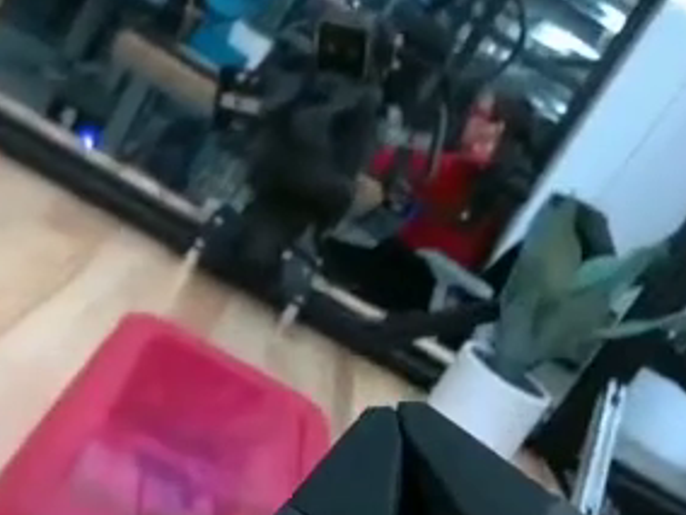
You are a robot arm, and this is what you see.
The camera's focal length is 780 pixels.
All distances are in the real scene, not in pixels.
Euclidean distance the point at (486, 402) to the point at (356, 363): 13.5cm
distant one of the point at (670, 346), the point at (636, 230): the point at (636, 230)
the point at (148, 59) z-depth: 193.0cm
the point at (583, 436) depth: 80.3cm
which nearer the point at (356, 363) vs the point at (300, 47): the point at (300, 47)
the point at (486, 402) distance from lens: 69.8cm
3D distance between the point at (583, 436) and the point at (148, 59): 149.7cm
